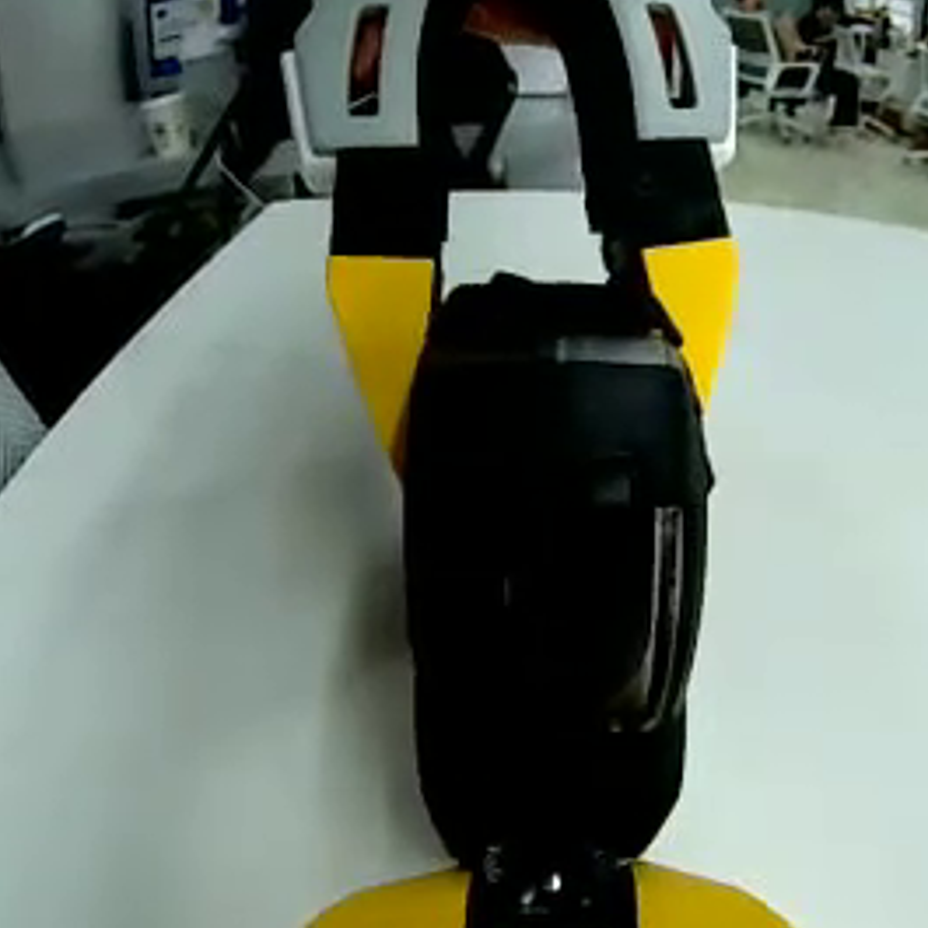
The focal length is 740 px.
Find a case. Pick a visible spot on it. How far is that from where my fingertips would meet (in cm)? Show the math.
Where the fingertips would meet: pixel (576, 841), depth ≈ 12.5 cm
Case: pixel (551, 562), depth ≈ 10.3 cm
Ahead = object depth - fingertip depth = 10.3 - 12.5 = -2.2 cm
Right of the fingertips ≈ -0.4 cm
Down from the fingertips ≈ -5.3 cm
Distance = √(ahead² + right² + down²) = √((-2.2)² + (-0.4)² + (-5.3)²) = 5.8 cm
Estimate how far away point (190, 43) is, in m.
0.897
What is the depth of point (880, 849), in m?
0.133
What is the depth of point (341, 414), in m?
0.251
